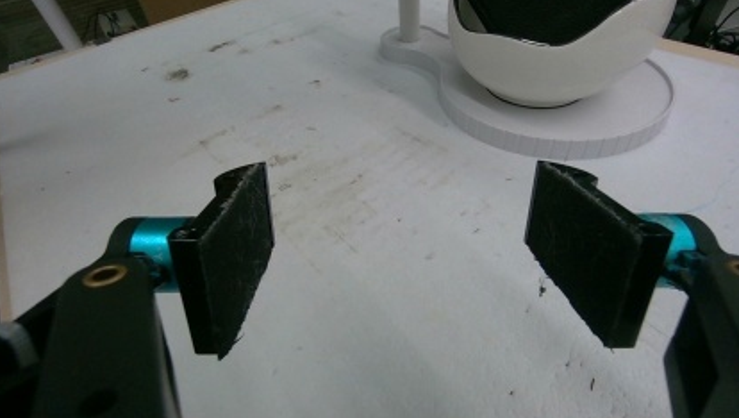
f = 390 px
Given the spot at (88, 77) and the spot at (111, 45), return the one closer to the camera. the spot at (88, 77)
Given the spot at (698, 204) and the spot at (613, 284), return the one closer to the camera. the spot at (613, 284)
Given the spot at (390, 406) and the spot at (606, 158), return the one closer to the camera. the spot at (390, 406)
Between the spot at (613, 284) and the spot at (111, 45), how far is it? 60.8 centimetres
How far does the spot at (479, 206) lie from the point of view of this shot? 23.0 centimetres
